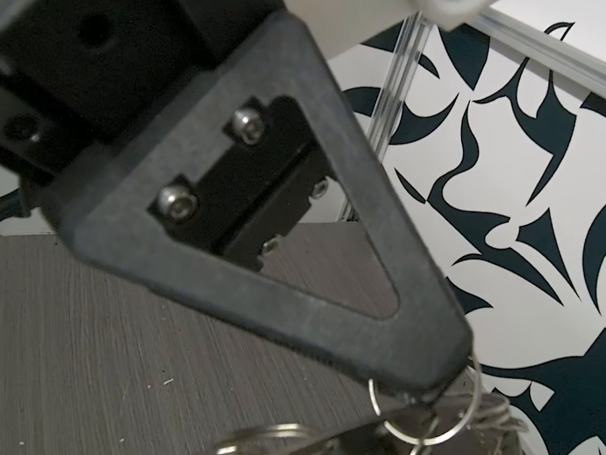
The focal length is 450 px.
[request] Range to the spot at pixel x=341, y=17? Write numbers in words.
[reply] thirteen centimetres
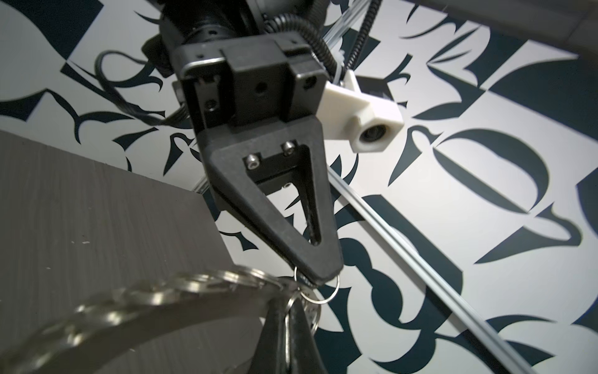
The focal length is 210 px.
[request] Range to the spot at pixel x=293, y=143? Write numbers in words.
[reply] eleven centimetres
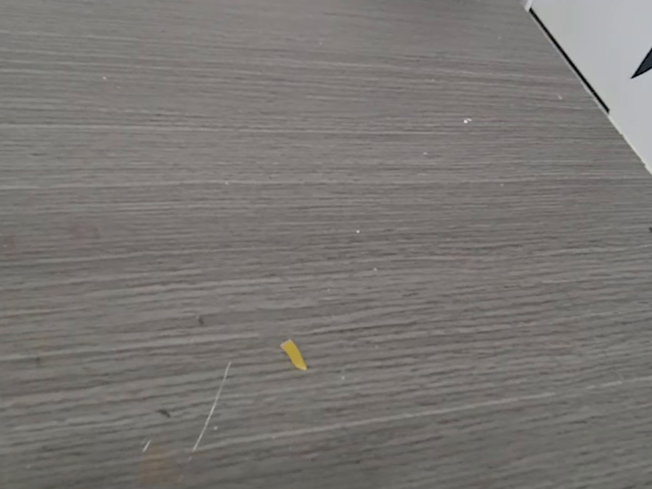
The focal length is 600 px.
[request] Range to the spot at pixel x=528, y=0? Write numbers in words.
[reply] fifty centimetres
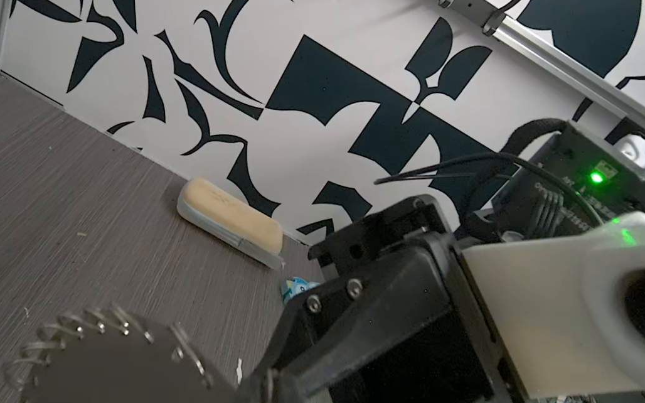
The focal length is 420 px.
[request] Range to the spot at pixel x=171, y=247? Write numbers in words.
[reply] fifty-eight centimetres
